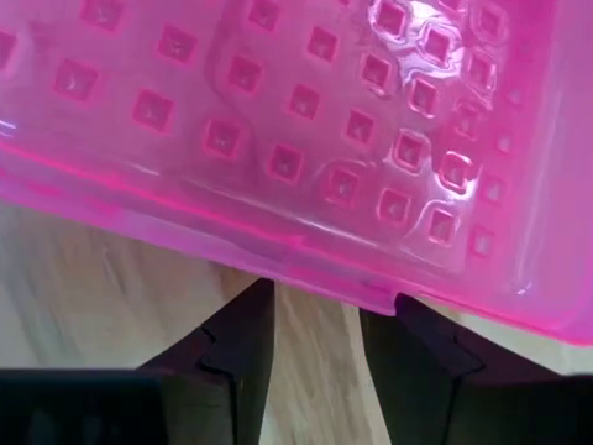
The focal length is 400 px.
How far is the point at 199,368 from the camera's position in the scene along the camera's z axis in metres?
0.059

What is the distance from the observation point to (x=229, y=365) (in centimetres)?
6.1

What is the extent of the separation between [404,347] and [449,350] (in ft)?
0.038

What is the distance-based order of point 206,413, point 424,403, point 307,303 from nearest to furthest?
point 206,413, point 424,403, point 307,303

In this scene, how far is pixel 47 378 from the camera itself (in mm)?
34

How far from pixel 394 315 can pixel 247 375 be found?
32 millimetres

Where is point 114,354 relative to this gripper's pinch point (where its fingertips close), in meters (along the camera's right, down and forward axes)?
(-0.059, 0.017, 0.002)

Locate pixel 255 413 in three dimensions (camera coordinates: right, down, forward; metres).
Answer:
(-0.008, 0.037, 0.076)

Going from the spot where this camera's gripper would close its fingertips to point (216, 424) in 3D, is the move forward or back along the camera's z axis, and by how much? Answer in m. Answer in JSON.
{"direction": "back", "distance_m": 0.060}

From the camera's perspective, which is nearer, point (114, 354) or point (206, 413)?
point (206, 413)

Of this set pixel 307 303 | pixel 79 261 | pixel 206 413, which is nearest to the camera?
pixel 206 413

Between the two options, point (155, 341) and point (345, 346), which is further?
point (345, 346)

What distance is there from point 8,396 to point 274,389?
105 millimetres

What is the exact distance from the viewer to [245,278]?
0.402 ft

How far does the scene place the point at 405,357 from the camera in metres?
0.076

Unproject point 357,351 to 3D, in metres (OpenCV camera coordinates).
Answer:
(0.021, 0.044, 0.138)

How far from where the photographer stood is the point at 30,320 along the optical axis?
0.342ft

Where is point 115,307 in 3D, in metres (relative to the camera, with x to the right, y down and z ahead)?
(-0.051, 0.024, 0.111)

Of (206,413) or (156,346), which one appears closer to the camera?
(206,413)

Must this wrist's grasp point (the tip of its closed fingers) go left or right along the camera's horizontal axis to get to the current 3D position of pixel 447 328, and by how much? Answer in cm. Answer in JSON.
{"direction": "right", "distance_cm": 2.2}

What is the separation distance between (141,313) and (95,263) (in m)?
0.019

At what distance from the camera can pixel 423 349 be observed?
0.069 metres

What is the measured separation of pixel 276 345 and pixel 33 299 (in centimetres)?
7.1

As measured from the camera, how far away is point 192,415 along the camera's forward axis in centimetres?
4.1

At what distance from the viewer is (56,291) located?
10.6 cm

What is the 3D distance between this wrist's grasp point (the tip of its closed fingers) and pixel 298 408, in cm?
4.8

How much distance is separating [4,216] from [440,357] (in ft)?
0.353
